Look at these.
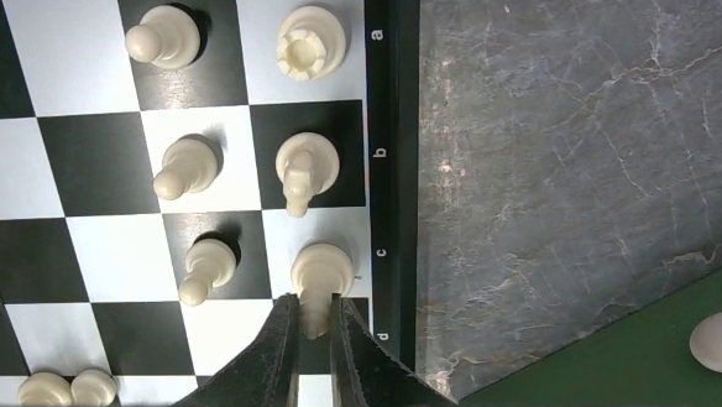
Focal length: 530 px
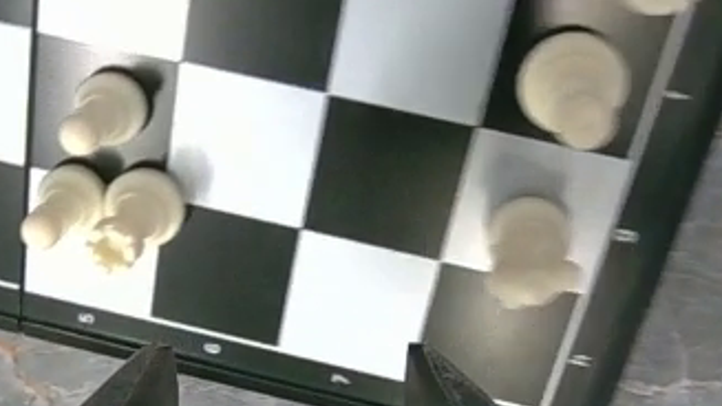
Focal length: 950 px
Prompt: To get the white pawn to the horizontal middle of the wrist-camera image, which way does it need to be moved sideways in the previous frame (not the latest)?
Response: Right.

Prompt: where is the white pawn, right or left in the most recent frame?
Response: Left.

